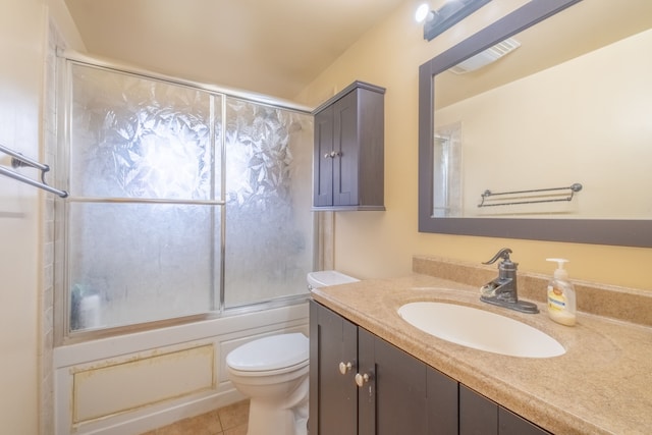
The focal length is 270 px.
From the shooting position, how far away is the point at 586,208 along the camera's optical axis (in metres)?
0.78

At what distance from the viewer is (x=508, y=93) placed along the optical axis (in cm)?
99

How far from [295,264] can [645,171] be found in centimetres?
177

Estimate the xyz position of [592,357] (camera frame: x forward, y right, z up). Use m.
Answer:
(0.53, 0.52, -0.27)

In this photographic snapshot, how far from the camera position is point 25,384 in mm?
1035

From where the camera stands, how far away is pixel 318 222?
83.0 inches

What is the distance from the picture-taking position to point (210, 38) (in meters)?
1.71

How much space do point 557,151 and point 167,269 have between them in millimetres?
1907

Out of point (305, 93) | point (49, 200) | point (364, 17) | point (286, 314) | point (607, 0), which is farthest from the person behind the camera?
point (305, 93)

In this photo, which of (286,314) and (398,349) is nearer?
(398,349)

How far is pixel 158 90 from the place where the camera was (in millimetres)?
1579

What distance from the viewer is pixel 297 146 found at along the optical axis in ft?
6.75

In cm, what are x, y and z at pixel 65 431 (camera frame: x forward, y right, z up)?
(134, -128, -106)

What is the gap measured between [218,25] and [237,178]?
896 millimetres

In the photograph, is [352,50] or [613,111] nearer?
[613,111]

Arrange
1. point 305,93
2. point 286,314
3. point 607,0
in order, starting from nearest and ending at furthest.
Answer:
1. point 607,0
2. point 286,314
3. point 305,93

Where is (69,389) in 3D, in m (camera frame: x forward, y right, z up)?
(1.34, -1.27, -0.85)

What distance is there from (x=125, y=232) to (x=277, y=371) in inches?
43.8

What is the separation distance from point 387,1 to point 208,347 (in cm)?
219

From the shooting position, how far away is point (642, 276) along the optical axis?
69 centimetres

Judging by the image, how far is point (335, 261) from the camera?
1.91 metres

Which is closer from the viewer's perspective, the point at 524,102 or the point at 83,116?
the point at 524,102

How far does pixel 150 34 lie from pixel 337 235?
173cm
